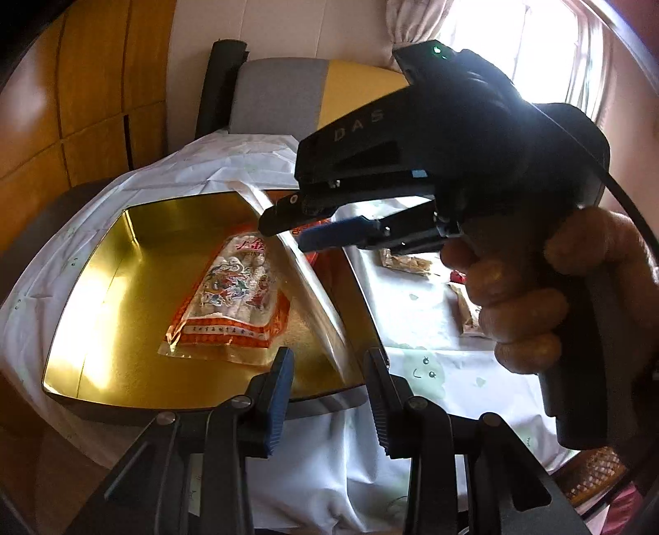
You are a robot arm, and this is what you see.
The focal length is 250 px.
Of the spot at (500, 285) and the spot at (290, 448), the one farther from the camera is the spot at (290, 448).
Of the pair the spot at (316, 154) and the spot at (310, 343), the one farther out is the spot at (310, 343).
From the viewpoint of this photo, the spot at (254, 266) is 240 mm away.
The distance from the camera to the spot at (302, 374) is 197 mm.
From the spot at (290, 448) to the spot at (310, 343) it is 93 mm.
The spot at (302, 374) lies at a distance from the spot at (254, 266) of about 113 mm.
The distance separating the spot at (316, 154) and the spot at (149, 377) is roughly 213 mm.
The camera's distance to the spot at (149, 377) comes out to 168 mm.
